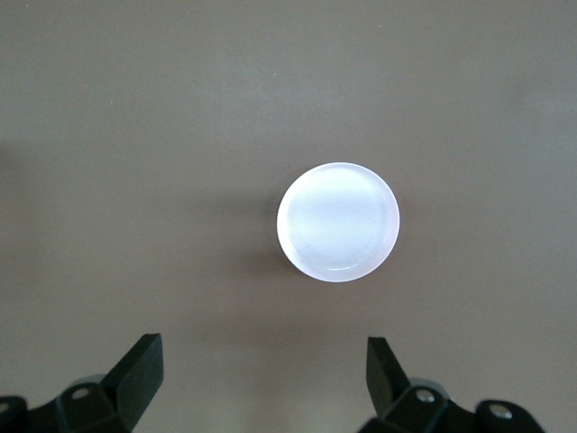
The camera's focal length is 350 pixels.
- The surface at (217, 392) is how far from the camera?
(1) 178.1 cm
(2) 103.5 cm
(3) 60.1 cm
- 3
- The empty white plate at (338, 223) is how far from the camera?
(1) 53.9 cm
(2) 205.1 cm
(3) 105.1 cm
- 1
- Check whether the surface at (135, 419) lies at a greater depth than the surface at (293, 336).
(1) Yes
(2) No
- 2
- What depth does the camera see the surface at (40, 394) at?
(1) 94.9 cm
(2) 59.9 cm
- 2
- What's the range from the camera to the surface at (458, 171)?
(1) 52.9 cm
(2) 103.3 cm
(3) 201.6 cm
- 1
- What's the camera's distance to the surface at (323, 259)?
(1) 54.9 cm
(2) 85.8 cm
- 1
- How far is the surface at (405, 21) from me, looking through this camera?
(1) 48.6 cm
(2) 33.4 cm
- 1
- Straight-line distance, the surface at (40, 394) to the empty white plate at (338, 223)?
(1) 33.3 cm
(2) 59.2 cm
- 2
